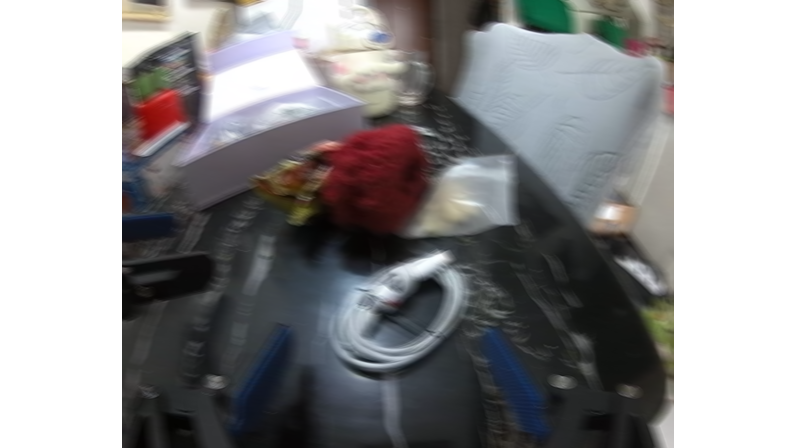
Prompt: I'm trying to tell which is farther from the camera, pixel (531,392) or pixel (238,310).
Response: Pixel (238,310).

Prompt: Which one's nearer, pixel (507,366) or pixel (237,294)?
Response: Pixel (507,366).

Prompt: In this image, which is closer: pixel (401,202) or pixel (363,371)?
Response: Pixel (363,371).

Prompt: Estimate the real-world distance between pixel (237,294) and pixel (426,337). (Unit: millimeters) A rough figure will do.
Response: ~127 millimetres.

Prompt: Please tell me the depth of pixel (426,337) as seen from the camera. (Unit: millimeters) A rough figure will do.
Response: ~119 millimetres.

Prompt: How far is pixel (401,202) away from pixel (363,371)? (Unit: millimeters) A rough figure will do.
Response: ~103 millimetres.

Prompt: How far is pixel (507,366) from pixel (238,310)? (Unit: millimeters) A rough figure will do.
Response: ~156 millimetres.

